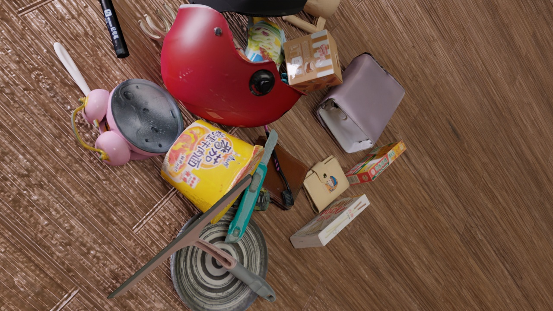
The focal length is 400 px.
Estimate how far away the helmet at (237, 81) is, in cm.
62.9
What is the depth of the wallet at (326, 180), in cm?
82.7
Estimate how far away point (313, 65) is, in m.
0.773
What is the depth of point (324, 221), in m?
0.757
